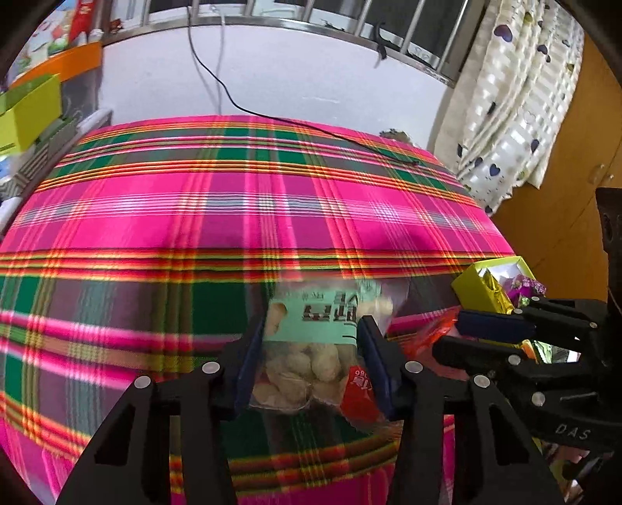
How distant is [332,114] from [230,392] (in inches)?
26.82

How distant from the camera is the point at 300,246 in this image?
19.2 centimetres

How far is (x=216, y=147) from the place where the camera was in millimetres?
270

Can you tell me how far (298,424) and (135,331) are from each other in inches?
4.48

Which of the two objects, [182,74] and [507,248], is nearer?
[507,248]

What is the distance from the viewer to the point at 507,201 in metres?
0.735

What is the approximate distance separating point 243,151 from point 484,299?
0.313 metres

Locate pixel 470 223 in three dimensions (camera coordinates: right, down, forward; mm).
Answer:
(255, -59, 312)

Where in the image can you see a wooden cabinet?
(564, 202)

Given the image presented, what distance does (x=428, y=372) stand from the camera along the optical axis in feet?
0.233

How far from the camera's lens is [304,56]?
0.432 m

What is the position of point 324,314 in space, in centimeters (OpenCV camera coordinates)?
(0.7, 2.6, 11.5)

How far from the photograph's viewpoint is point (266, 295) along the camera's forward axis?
0.519 feet

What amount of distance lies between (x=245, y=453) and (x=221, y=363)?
0.065 meters

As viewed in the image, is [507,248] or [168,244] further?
[507,248]

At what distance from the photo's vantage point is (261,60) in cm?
42.4

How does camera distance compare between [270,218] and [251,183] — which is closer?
[270,218]

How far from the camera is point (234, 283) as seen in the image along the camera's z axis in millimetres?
158
